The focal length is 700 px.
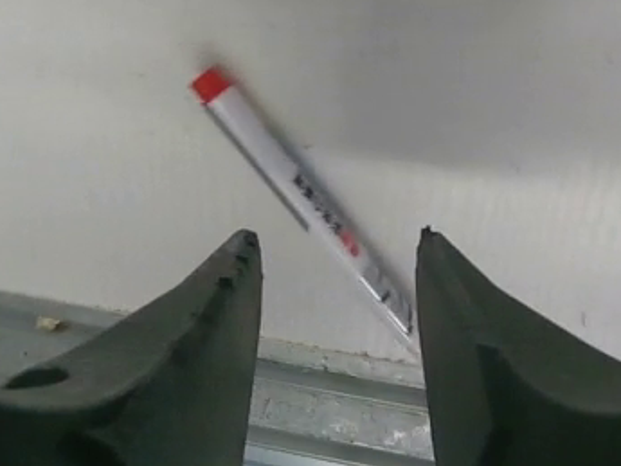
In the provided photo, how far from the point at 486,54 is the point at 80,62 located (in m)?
0.119

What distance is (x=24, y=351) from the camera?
267 millimetres

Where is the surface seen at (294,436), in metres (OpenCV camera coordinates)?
(-0.005, 0.071, 0.256)

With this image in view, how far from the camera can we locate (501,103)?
0.184m

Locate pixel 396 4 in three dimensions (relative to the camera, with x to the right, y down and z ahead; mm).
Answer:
(23, -60, 180)

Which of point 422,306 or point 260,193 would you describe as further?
point 260,193

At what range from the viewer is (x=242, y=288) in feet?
0.382

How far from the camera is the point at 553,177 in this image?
0.622 feet

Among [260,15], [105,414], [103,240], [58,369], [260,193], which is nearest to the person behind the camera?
[105,414]

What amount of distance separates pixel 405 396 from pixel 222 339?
151 millimetres

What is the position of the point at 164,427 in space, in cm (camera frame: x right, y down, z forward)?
(-1.4, 1.8, 6.9)

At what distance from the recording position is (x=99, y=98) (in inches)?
8.38

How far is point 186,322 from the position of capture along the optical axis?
0.095 meters

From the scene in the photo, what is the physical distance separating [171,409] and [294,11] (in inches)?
5.46

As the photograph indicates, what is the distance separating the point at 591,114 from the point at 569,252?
0.041 metres

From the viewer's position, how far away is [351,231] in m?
0.212

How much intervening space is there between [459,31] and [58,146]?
0.426 feet

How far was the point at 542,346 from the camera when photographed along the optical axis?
0.086 metres

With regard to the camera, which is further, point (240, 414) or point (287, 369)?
point (287, 369)

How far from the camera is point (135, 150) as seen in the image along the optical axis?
21.8cm

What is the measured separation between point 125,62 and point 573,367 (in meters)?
0.166

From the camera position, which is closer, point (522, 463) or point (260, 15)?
point (522, 463)

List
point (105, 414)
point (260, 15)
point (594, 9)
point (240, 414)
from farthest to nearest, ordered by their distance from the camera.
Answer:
1. point (260, 15)
2. point (594, 9)
3. point (240, 414)
4. point (105, 414)
